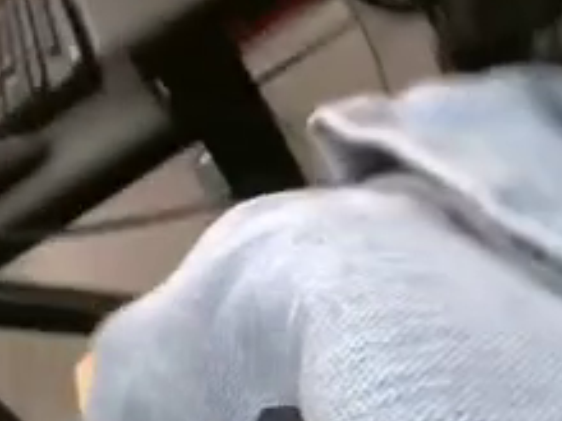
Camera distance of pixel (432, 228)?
4.8 inches
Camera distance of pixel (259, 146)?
32.4 inches
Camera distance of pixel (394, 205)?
5.0 inches
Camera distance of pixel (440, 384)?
3.5 inches
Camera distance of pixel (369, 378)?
3.5 inches
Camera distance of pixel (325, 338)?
3.9 inches
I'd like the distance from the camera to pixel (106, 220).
31.0 inches
